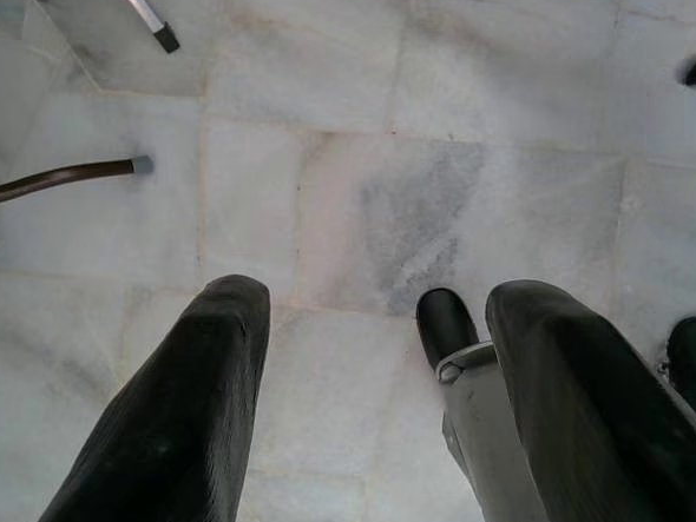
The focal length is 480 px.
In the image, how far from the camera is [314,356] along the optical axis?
0.663 metres

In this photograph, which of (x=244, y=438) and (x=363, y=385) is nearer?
(x=244, y=438)

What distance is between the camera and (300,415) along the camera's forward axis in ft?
2.178

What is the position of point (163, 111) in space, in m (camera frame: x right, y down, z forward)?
(-0.266, -0.216, 0.697)

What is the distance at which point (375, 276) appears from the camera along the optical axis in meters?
0.656

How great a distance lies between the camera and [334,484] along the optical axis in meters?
0.657

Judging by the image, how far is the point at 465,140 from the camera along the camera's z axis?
650 mm

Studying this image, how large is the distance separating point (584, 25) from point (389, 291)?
1.440 feet

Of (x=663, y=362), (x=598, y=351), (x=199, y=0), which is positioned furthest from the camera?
(x=199, y=0)

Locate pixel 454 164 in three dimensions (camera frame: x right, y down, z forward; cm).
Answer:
(14.4, -13.0, 65.0)

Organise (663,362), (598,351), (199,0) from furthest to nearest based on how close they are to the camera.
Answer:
(199,0)
(663,362)
(598,351)

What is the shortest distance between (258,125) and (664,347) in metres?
0.614

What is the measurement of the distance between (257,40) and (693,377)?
71.9 centimetres

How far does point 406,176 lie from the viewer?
656 millimetres

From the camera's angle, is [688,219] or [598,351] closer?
[598,351]

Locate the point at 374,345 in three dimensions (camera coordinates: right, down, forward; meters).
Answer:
(0.036, 0.115, 0.654)

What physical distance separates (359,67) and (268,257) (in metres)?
0.292

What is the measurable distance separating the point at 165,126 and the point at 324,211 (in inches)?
10.42

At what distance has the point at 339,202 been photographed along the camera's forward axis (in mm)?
665

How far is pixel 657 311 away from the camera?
2.017 feet

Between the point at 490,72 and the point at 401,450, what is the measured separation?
525 millimetres

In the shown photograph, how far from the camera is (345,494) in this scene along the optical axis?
2.150ft

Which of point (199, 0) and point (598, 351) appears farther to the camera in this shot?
point (199, 0)
